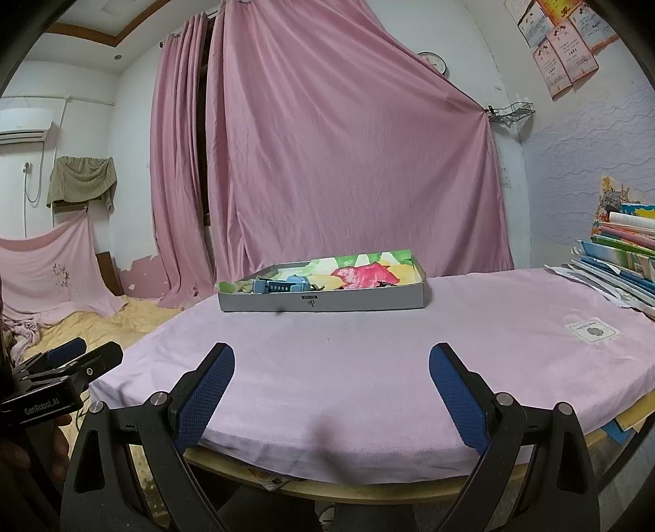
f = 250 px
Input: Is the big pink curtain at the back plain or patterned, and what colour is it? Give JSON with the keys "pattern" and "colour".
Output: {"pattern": "plain", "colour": "pink"}
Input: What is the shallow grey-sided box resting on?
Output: A table with a pale pink cloth
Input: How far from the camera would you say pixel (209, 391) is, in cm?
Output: 8.3 centimetres.
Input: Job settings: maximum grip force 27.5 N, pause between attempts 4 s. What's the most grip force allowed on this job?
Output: 27.5 N
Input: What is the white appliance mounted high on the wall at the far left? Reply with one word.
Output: Air-conditioner
